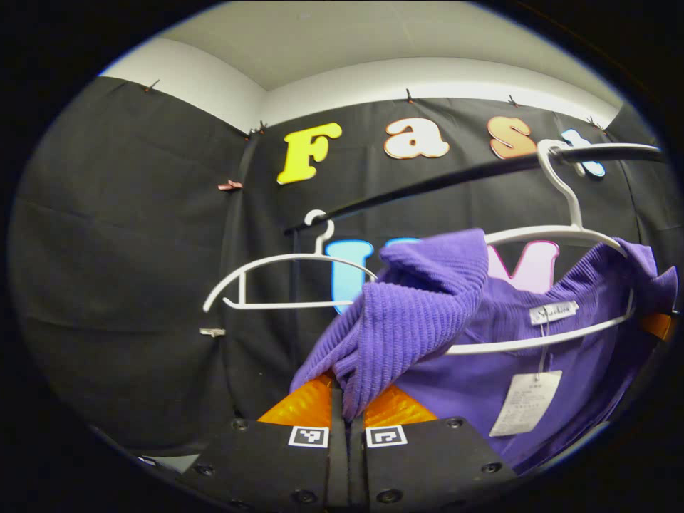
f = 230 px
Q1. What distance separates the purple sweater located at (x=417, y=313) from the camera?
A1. 97 mm

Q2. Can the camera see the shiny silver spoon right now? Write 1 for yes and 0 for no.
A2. 0

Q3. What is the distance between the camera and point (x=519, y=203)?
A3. 548 mm

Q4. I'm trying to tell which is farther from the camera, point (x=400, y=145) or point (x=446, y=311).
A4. point (x=400, y=145)

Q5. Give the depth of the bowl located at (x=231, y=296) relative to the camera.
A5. No bowl in view, so I can't say.

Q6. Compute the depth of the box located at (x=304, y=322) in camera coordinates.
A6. This photo doesn't show any box.

